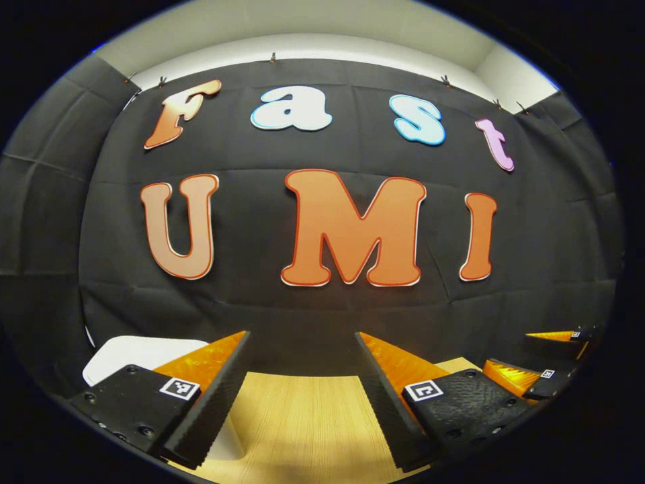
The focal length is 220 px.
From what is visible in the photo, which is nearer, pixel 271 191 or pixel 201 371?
pixel 201 371

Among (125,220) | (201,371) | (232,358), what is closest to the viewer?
(201,371)

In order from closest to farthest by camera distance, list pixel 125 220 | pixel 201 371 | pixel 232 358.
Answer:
pixel 201 371 → pixel 232 358 → pixel 125 220

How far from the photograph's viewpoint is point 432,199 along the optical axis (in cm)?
53.7

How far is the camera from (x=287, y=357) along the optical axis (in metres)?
0.547

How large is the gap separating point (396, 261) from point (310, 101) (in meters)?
0.596

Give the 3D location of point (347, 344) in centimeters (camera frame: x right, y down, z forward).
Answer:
(7.8, 33.0, 54.7)

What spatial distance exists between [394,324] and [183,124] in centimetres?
99.0

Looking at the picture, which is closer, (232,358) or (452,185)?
(232,358)

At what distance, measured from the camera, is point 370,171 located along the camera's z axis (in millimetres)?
525

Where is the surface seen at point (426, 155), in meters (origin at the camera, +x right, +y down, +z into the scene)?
(0.314, -0.286, 0.535)

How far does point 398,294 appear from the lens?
0.540m

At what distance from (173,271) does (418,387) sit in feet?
2.138

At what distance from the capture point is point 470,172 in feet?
1.767

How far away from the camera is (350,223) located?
51.8cm

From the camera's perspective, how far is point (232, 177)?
513 millimetres

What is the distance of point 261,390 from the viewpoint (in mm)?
450

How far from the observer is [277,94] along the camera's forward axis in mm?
537

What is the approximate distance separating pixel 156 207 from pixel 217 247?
0.850 feet

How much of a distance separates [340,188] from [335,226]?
4.23 inches

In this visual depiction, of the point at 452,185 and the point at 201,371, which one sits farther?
the point at 452,185

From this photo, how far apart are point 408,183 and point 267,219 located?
38.4cm

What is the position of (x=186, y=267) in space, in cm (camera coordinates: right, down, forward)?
(-37.7, 8.2, 50.9)
